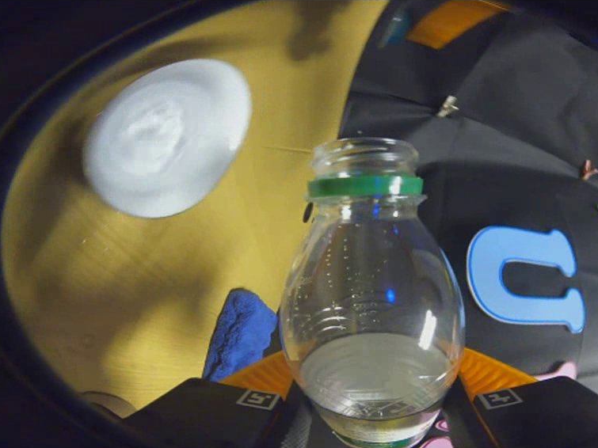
I need the actual distance from the bottle near column 372, row 305 to point column 210, row 389, not the on-screen one. (Unit: cm) Answer: Approximately 7.4 centimetres
How far from the camera would you say the bottle near column 372, row 305 is? (Unit: cm) Answer: Approximately 6.6 centimetres
Work out how far point column 363, row 286 is from point column 538, row 220. (Unit: cm) Answer: Approximately 54.0 centimetres
How far is point column 538, row 220 from me, looking through this camera? (Unit: cm) Answer: Approximately 34.1 centimetres
Is point column 510, row 81 less than 80 centimetres from the camera? Answer: Yes
What's the distance to point column 422, row 391 from the camera position? (Unit: cm) Answer: Approximately 6.0 centimetres
